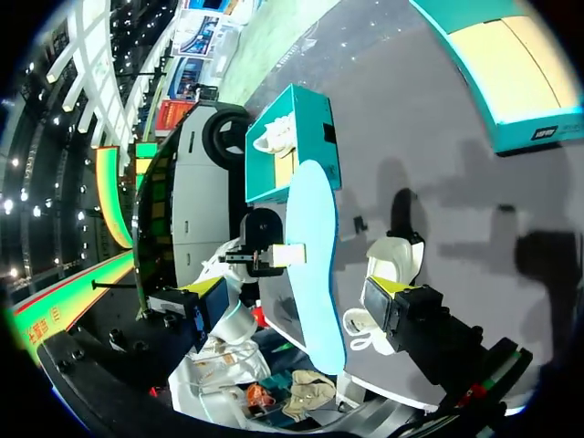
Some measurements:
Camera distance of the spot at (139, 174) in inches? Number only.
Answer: 181.8
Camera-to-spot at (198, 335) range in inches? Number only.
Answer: 2.6
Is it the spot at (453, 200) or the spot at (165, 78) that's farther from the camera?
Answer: spot at (165, 78)
